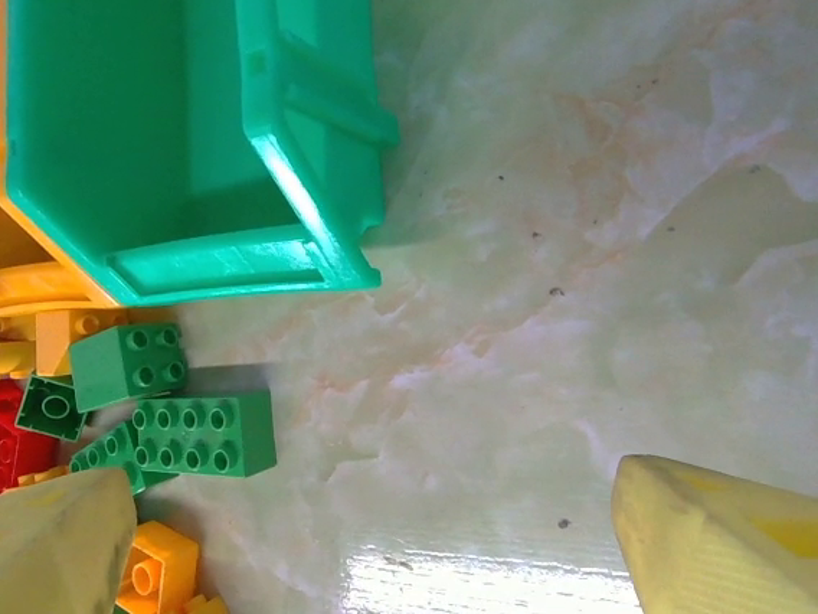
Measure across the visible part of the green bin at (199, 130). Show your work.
Real size ≈ 13.7 cm
Edge pixels: (5, 113), (389, 113)
Size in pixels = 389 - 5 = 384 px
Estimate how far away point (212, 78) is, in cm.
25.5
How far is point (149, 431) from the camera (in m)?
0.247
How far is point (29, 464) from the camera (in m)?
0.307
